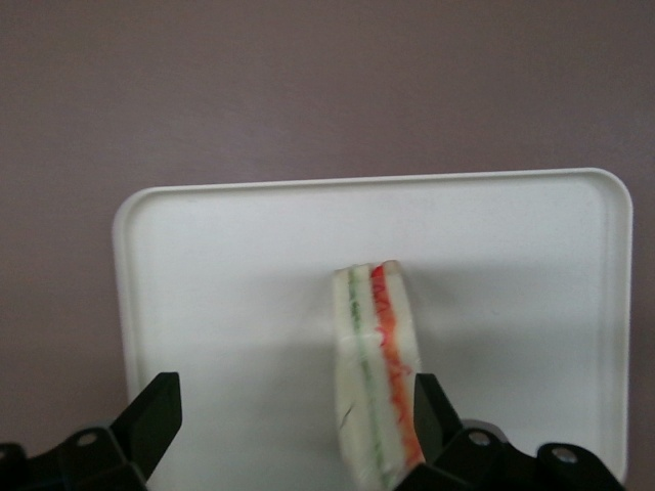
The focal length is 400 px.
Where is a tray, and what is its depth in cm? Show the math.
Position in the image: (515, 258)
Edges: (124, 345), (628, 322)
Size in the image = √((628 − 124)² + (345 − 322)²) = 505 px
Physical size ≈ 38.5 cm
Distance from the camera = focal length × physical size ÷ size in the image = 400 × 38.5 ÷ 505 = 30.5 cm
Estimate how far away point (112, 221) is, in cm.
29.5
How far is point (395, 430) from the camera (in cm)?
22.0
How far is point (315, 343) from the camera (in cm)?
30.4
